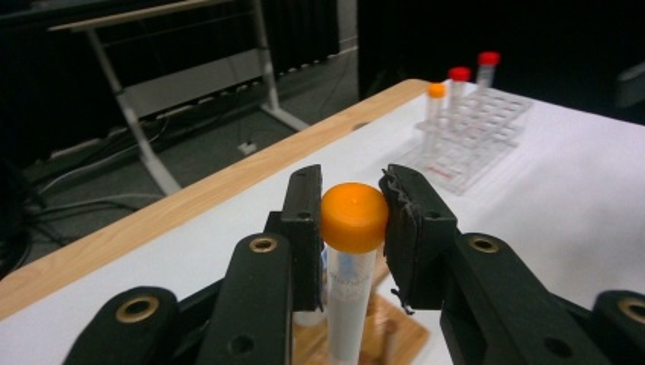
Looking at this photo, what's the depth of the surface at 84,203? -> About 146.0 cm.
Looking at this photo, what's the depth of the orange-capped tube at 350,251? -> About 8.8 cm.
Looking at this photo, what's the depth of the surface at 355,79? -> About 234.5 cm.
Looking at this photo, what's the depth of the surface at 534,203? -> About 39.1 cm.
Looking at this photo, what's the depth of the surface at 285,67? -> About 245.3 cm.
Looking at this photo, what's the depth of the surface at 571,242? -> About 34.2 cm.
